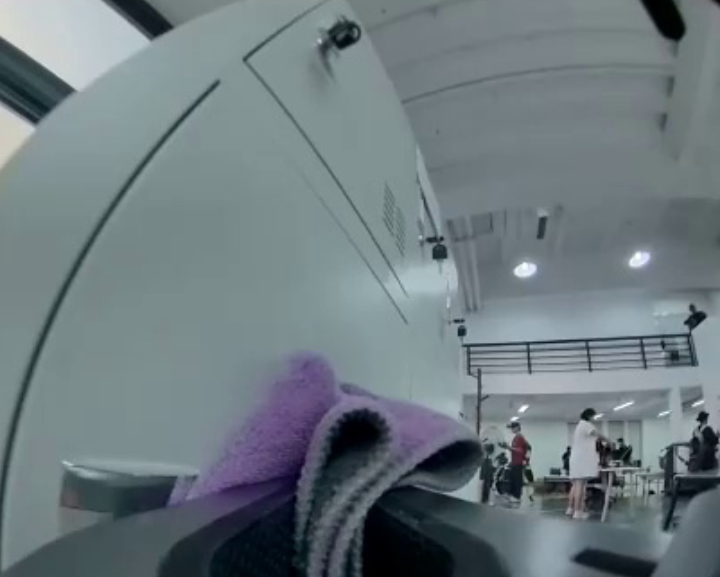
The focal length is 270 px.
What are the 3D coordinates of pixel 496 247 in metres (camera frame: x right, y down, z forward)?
(2.720, -0.886, 5.371)

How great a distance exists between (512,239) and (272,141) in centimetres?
589.3

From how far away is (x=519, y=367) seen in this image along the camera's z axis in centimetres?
586.1

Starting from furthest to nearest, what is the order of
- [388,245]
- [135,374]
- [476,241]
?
[476,241]
[388,245]
[135,374]

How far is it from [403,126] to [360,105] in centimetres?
24.2

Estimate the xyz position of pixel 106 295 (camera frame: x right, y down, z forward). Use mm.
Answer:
(-62, -1, 51)

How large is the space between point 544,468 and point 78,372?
7.483 metres

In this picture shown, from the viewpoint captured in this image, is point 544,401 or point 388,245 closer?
point 388,245

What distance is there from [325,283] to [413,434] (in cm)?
9.2

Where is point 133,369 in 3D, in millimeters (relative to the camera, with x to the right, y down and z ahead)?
(-58, 18, 53)

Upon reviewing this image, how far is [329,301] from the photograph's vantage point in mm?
150

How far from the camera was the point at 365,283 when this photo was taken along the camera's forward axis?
0.657 ft

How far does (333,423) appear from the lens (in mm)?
78

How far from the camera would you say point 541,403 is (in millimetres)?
5513

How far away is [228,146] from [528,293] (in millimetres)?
7343

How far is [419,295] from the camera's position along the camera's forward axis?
0.364 metres

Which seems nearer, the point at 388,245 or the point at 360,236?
the point at 360,236

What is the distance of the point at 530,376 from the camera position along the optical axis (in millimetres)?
5687

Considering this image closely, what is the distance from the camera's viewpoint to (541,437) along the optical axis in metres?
5.187

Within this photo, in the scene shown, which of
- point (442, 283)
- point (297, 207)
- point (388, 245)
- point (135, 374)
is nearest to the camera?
point (135, 374)

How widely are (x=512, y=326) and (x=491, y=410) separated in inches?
83.15

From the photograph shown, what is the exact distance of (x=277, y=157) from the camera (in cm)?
12.8

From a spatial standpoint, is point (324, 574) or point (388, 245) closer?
point (324, 574)
